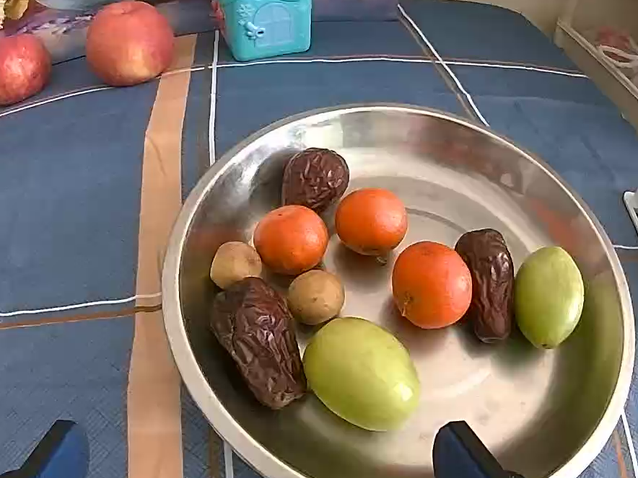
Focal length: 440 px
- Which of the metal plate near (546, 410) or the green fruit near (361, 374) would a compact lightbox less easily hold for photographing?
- The metal plate.
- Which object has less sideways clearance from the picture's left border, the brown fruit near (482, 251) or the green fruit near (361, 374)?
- The green fruit.
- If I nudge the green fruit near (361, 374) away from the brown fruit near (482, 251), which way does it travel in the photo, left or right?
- Left.
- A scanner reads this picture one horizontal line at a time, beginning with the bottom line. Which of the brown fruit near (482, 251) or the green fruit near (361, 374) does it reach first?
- The green fruit.
